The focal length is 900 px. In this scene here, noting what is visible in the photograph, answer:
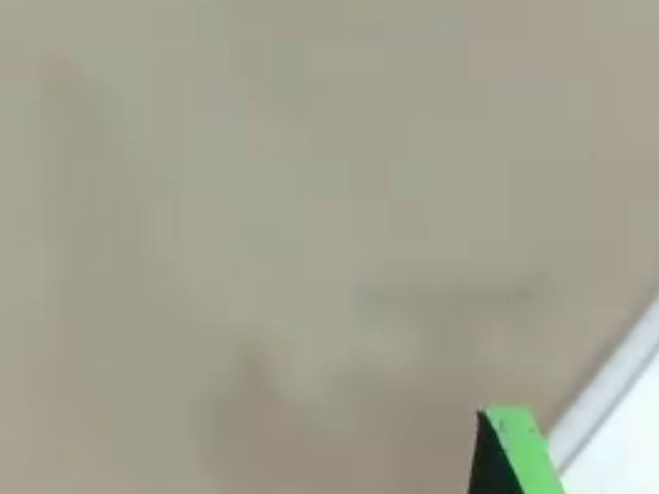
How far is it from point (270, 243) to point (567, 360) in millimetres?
156

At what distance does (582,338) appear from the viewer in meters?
0.429

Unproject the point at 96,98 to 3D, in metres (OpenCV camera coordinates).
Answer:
(-0.121, -0.077, 0.458)

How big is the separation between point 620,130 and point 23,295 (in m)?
0.315

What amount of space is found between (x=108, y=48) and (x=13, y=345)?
16.4 centimetres

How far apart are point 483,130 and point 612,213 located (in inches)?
3.01

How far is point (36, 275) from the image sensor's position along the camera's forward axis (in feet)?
1.480

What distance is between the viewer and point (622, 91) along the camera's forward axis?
17.29 inches

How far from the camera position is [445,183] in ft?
1.447

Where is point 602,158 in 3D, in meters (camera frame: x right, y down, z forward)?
(0.136, -0.042, 0.437)

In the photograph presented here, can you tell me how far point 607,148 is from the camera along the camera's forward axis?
43.7 centimetres

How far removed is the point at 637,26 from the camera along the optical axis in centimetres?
44.1

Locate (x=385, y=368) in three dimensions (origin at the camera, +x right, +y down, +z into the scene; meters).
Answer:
(0.027, 0.058, 0.434)

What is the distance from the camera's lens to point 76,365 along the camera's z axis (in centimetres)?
44.5

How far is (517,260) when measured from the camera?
43.5cm

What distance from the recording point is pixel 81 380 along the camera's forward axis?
0.444m

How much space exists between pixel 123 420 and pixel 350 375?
0.378 ft

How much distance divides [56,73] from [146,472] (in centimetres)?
21.4
